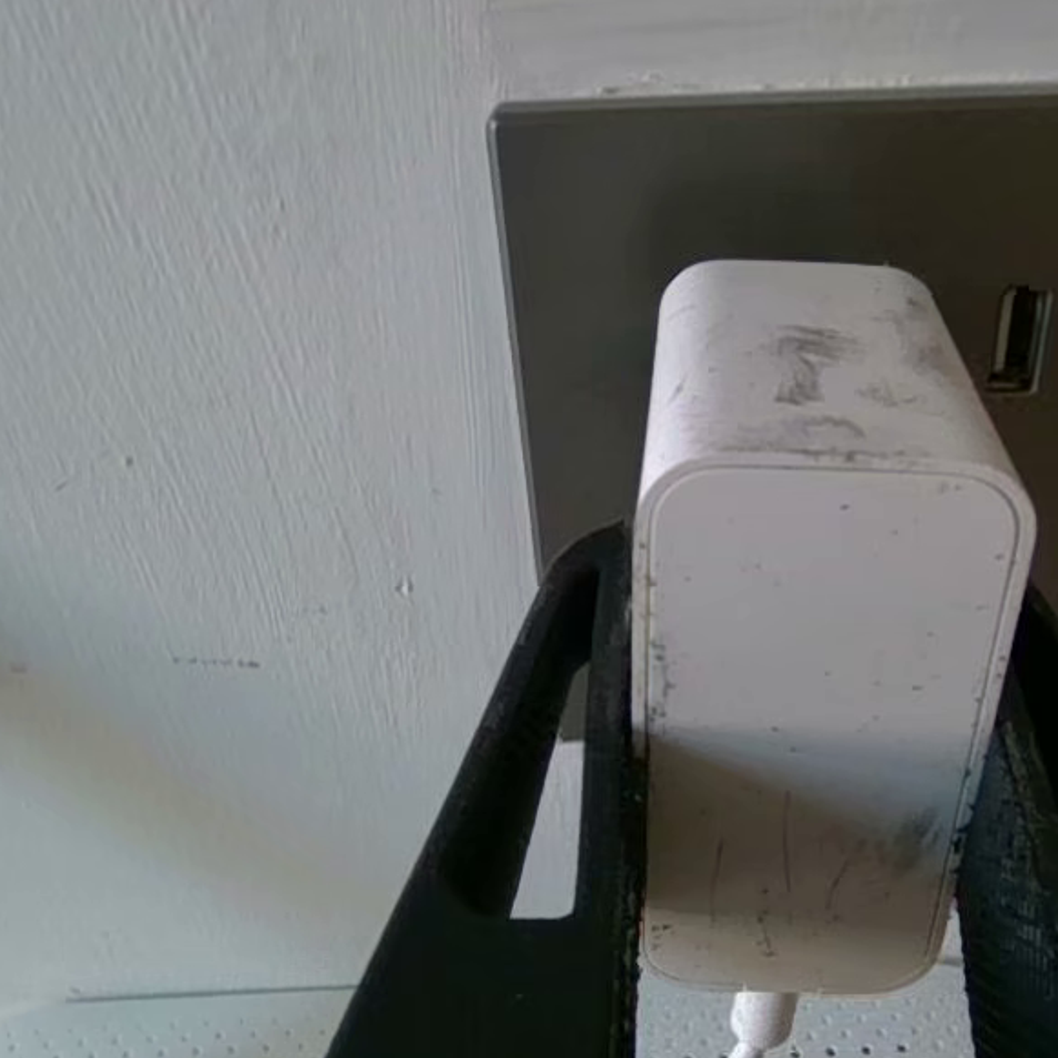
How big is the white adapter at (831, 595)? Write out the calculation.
Physical size ≈ 7.3 cm
Opposite edges: (816, 991), (845, 267)
Apparent size = √((845 − 816)² + (991 − 267)²) = 725 px
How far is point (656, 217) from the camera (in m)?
0.14
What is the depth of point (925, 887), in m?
0.11
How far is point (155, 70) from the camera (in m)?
0.13
